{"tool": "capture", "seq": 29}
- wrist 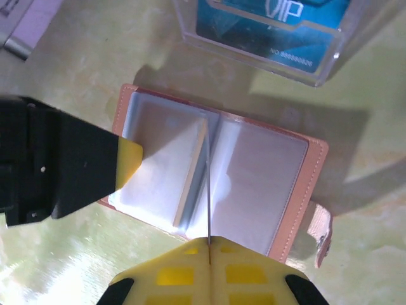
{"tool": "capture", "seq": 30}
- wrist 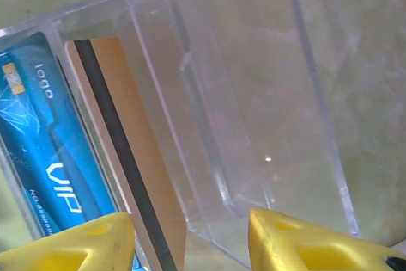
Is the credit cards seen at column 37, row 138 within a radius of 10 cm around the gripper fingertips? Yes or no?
yes
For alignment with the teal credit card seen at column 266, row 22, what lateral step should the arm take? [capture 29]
3.5 cm to the right
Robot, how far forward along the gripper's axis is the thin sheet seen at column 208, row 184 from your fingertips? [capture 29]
8.3 cm
